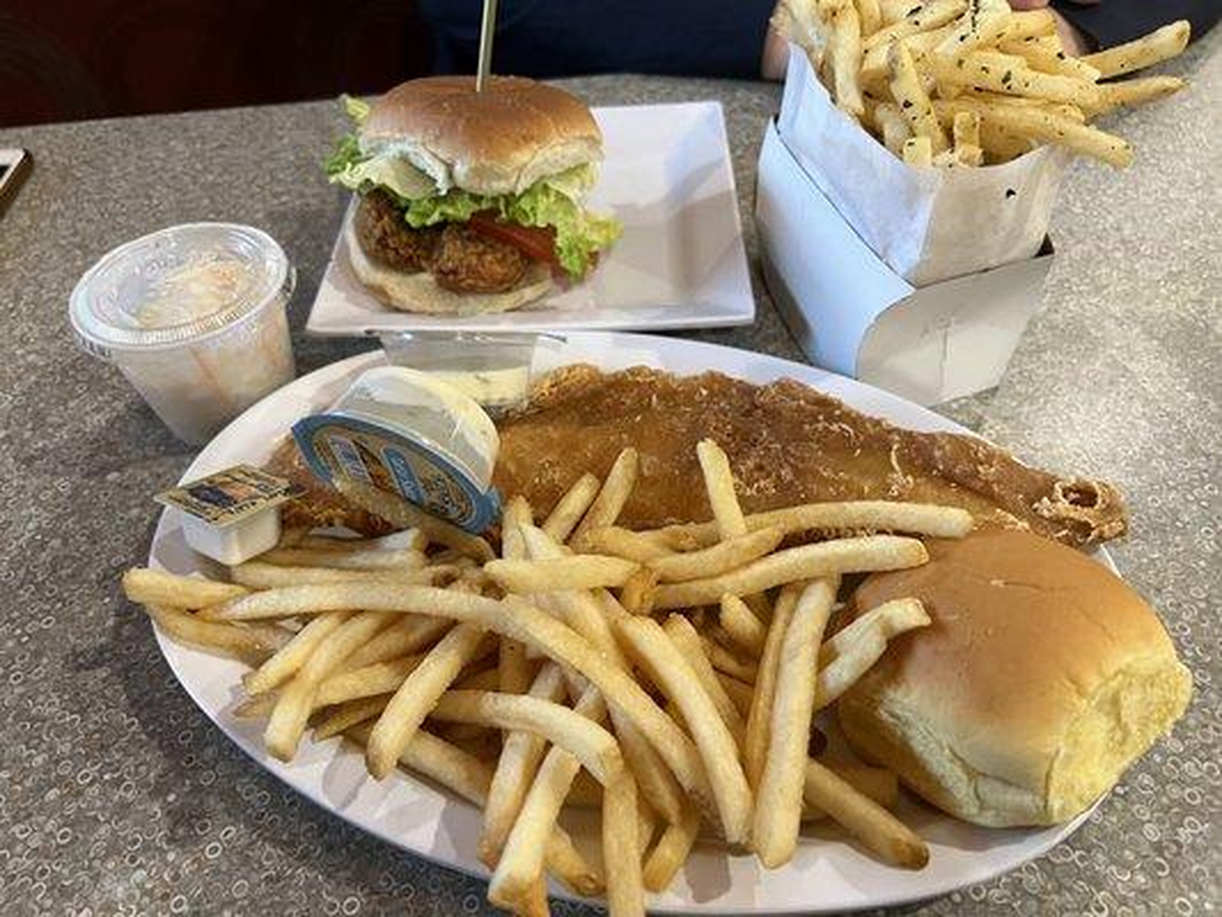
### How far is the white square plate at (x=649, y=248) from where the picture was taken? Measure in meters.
0.626

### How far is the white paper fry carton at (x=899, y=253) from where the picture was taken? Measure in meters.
0.499

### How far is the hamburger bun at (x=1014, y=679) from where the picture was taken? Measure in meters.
0.398

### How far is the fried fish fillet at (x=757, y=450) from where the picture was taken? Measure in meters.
0.478

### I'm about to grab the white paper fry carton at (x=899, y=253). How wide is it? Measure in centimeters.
10.3

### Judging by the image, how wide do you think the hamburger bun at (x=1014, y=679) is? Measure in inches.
3.6

